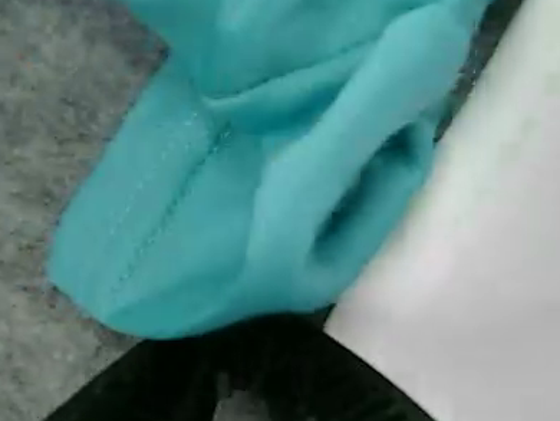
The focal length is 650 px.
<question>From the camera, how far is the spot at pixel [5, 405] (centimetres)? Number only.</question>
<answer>13.2</answer>
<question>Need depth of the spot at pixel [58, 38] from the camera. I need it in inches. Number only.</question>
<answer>4.8</answer>
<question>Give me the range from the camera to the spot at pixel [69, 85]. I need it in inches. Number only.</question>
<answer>4.9</answer>
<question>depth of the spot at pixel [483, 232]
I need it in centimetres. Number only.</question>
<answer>13.3</answer>
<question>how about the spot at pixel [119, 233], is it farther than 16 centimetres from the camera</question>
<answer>No.</answer>
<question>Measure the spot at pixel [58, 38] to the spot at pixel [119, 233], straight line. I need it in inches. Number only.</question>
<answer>1.5</answer>
